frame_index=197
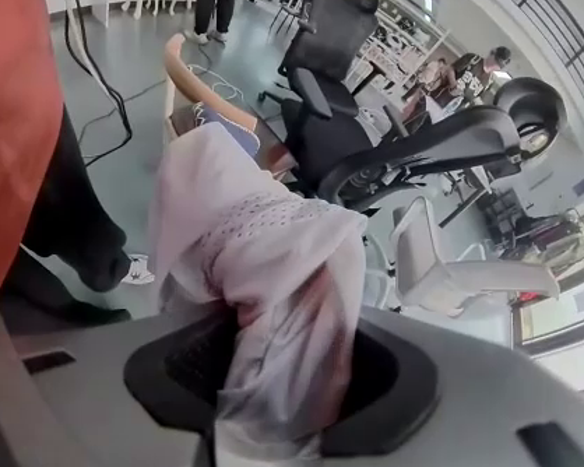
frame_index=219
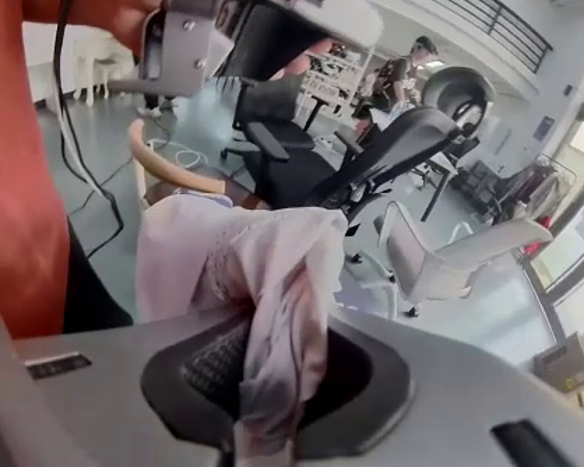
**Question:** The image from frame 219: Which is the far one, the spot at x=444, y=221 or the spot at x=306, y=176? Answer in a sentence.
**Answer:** That's the spot at x=444, y=221.

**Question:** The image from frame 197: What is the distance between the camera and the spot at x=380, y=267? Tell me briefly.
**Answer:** 131.9 centimeters or so.

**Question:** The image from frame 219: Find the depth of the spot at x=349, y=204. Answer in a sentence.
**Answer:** It's 84.4 centimeters away.

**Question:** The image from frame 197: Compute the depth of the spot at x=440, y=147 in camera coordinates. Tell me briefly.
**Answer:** 44.2 centimeters.

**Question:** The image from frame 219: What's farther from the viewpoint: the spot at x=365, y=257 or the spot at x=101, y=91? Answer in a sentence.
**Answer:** The farther one is the spot at x=101, y=91.

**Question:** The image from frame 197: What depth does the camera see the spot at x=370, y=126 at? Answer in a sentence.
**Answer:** I'd say 254.7 centimeters.

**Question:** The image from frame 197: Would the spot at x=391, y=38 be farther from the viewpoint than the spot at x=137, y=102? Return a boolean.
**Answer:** True

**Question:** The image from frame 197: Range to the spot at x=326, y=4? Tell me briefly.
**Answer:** Estimated at 90.1 centimeters.

